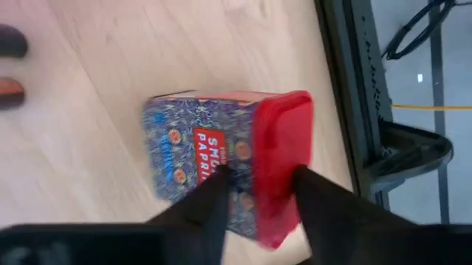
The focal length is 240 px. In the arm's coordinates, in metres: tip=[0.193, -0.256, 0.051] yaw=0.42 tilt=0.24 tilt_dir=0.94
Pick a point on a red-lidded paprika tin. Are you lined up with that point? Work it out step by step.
Red-lidded paprika tin: at (240, 151)
Spot straight below the gripper: (259, 173)
Offset right in the picture ≈ -0.012 m
Offset up in the picture ≈ 0.015 m
Picture right, in the arm's axes = (cos(yaw), sin(yaw)) = (cos(0.42), sin(0.42)) = (0.913, 0.408)
Picture up, in the arm's axes = (-sin(yaw), cos(yaw)) = (-0.408, 0.913)
Move = offset right × picture right + offset up × picture up = -0.012 × (0.913, 0.408) + 0.015 × (-0.408, 0.913) = (-0.017, 0.009) m
Target = tip + move = (0.193, -0.256) + (-0.017, 0.009) = (0.176, -0.247) m
Distance to move = √((-0.017)² + 0.009²) = 0.019 m
Lined up (within 0.02 m)? 0.019 < 0.02, so yes
